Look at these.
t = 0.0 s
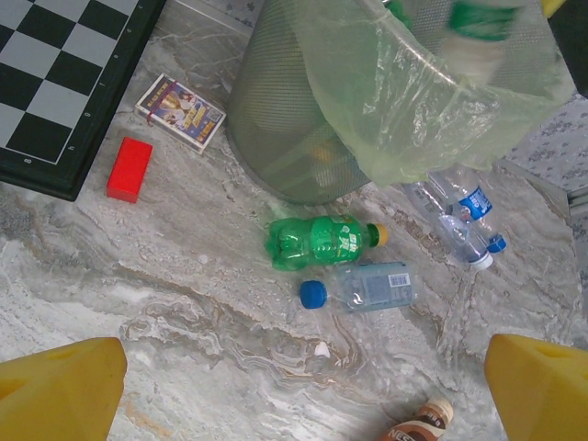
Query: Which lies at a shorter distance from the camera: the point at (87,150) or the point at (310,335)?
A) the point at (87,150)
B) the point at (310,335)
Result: A
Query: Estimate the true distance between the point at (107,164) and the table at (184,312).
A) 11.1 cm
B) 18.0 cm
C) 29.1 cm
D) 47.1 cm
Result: B
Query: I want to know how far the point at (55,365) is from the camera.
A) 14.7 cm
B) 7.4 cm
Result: B
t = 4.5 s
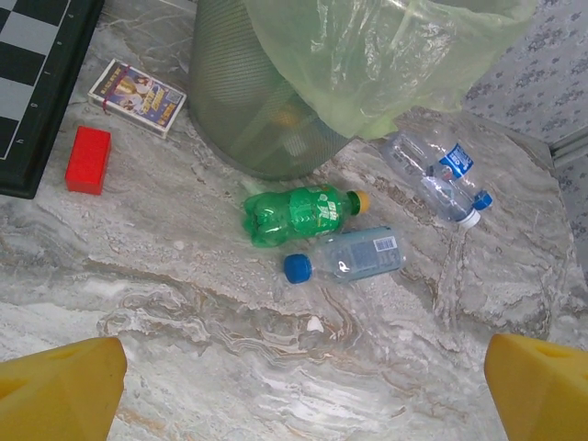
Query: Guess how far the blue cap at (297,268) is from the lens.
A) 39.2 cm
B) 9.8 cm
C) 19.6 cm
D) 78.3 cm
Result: A
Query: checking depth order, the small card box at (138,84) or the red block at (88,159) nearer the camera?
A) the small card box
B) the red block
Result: B
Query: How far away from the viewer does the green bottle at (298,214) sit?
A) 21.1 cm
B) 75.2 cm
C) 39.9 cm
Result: C
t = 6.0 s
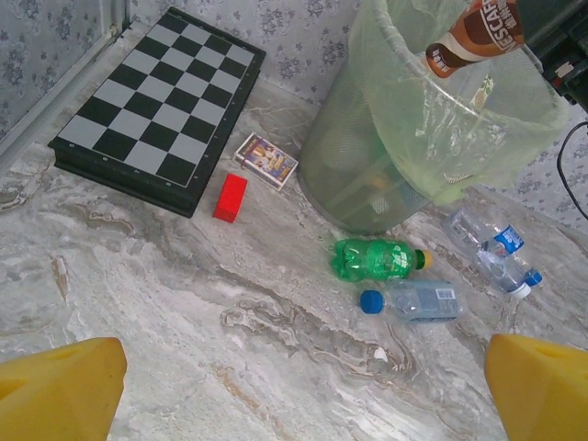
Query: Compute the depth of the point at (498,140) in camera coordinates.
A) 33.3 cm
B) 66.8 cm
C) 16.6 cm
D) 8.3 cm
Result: A
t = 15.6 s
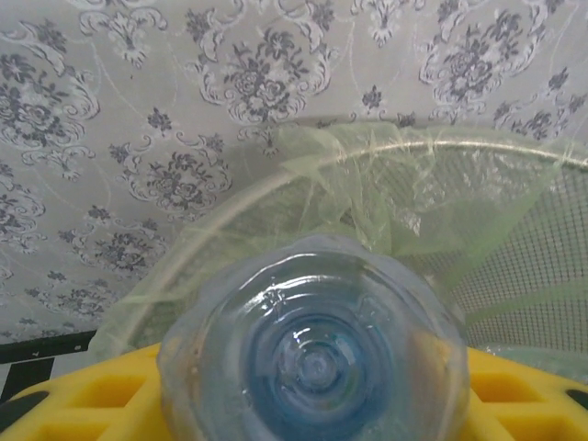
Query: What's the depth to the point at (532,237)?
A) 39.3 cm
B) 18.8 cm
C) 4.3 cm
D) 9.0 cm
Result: B
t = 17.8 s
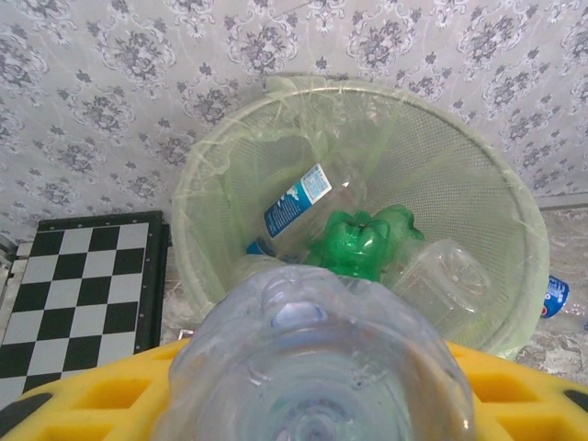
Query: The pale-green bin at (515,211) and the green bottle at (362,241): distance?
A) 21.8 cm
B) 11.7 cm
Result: B
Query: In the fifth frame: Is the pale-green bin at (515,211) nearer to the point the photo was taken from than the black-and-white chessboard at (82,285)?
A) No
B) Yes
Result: B
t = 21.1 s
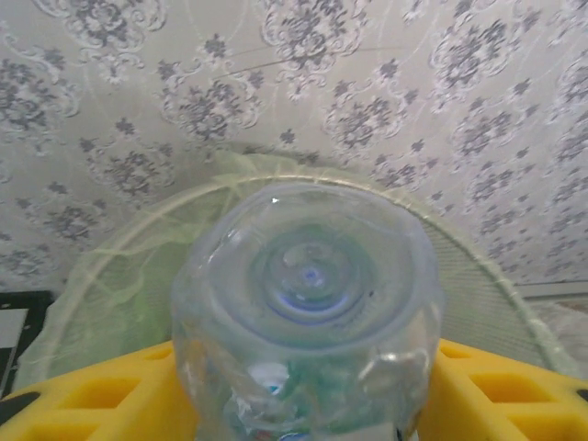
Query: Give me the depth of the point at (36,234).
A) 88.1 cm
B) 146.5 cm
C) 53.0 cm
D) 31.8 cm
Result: D
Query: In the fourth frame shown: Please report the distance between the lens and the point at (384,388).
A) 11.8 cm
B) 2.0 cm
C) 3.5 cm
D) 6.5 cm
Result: D
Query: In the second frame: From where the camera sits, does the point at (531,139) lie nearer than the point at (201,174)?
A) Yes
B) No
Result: B
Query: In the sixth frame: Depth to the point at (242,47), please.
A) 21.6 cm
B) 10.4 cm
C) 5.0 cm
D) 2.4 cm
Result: A
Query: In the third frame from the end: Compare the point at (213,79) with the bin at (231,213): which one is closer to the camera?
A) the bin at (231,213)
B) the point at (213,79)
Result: A
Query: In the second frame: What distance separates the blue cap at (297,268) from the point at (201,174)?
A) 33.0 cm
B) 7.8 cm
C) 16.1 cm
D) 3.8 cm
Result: C
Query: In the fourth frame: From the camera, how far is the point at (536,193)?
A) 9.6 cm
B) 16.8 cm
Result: B
